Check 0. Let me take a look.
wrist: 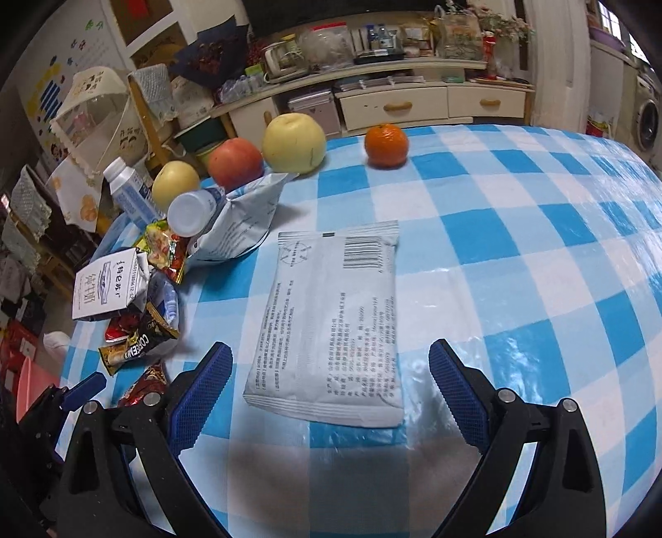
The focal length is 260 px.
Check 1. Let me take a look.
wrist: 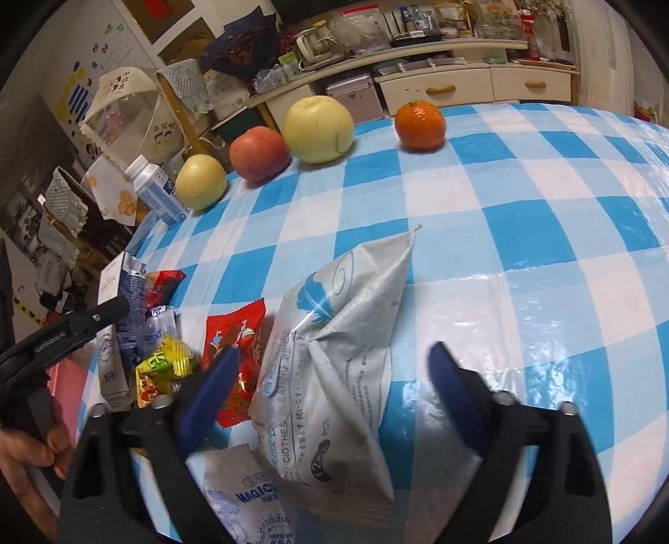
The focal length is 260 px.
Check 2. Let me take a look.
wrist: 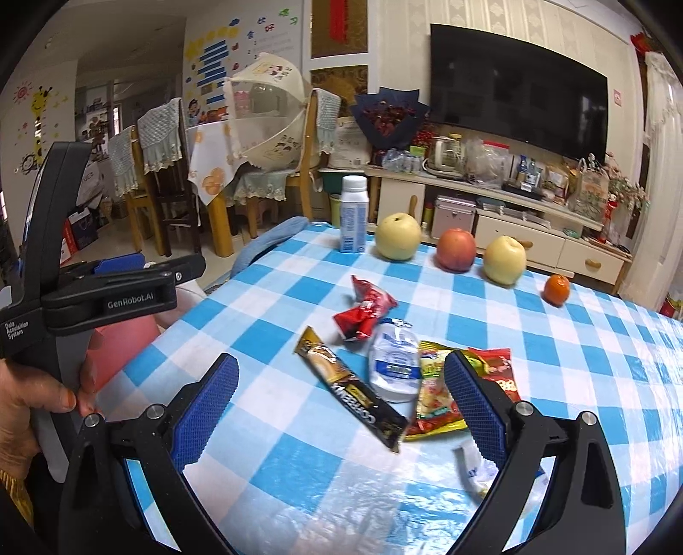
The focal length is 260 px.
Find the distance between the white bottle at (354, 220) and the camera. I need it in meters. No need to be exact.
0.44
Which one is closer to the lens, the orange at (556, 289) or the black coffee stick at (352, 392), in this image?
black coffee stick
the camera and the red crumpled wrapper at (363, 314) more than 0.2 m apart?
Yep
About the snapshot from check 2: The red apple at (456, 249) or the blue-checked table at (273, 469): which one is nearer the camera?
blue-checked table
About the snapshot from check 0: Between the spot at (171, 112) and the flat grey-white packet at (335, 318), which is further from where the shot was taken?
spot at (171, 112)
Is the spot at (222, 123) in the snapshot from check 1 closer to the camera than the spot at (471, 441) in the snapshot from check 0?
Nope
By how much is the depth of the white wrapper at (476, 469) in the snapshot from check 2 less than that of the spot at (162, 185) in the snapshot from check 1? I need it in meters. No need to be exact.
0.16
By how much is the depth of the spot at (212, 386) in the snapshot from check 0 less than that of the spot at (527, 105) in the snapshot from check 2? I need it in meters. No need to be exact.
0.89
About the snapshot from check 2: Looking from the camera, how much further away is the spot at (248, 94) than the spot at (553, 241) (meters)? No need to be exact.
0.19
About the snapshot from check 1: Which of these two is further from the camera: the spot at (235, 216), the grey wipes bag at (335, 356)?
spot at (235, 216)
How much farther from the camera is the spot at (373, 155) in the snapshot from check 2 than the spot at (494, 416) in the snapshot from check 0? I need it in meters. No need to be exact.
1.36
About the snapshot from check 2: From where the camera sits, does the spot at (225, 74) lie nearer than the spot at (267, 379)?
Nope
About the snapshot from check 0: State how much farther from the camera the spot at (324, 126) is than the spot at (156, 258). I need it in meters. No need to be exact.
0.88
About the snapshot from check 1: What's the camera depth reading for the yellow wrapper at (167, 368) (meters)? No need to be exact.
0.13
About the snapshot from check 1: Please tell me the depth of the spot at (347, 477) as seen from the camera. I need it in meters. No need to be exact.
0.08
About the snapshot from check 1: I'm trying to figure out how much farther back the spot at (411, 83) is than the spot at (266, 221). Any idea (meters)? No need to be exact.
0.64
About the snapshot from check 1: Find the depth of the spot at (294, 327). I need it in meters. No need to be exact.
0.10
